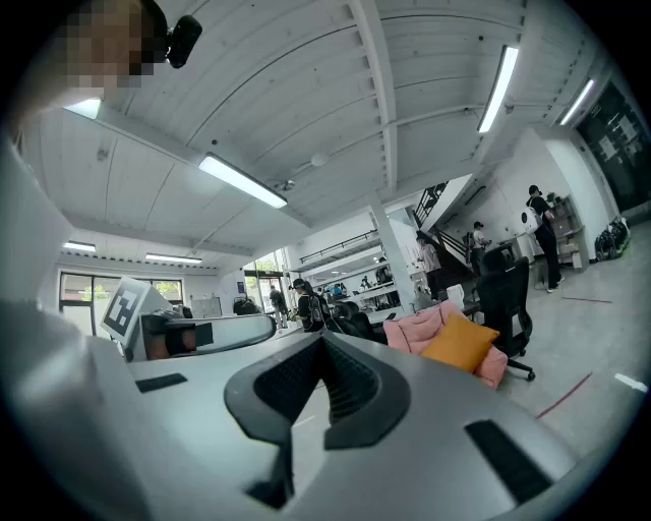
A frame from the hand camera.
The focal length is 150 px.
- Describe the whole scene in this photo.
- A fisheye view shows a large, bright indoor workspace with a white ceiling, long ceiling lights and a grey floor. Several people stand around the room, near desks, shelves and a staircase. Closer to the camera are grey gripper parts, a black office chair, and something pink with an orange pillow on it.
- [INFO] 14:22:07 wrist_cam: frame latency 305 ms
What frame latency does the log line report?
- 305 ms
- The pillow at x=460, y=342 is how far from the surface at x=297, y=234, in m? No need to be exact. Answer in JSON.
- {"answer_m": 3.5}
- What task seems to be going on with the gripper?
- No clear task; the gripper isn't holding anything
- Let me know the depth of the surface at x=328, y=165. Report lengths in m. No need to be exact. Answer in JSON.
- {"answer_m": 2.0}
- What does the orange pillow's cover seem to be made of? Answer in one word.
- Fabric
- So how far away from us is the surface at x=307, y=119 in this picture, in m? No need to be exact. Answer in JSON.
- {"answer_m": 1.3}
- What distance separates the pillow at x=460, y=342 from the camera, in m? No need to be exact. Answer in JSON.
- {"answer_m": 0.7}
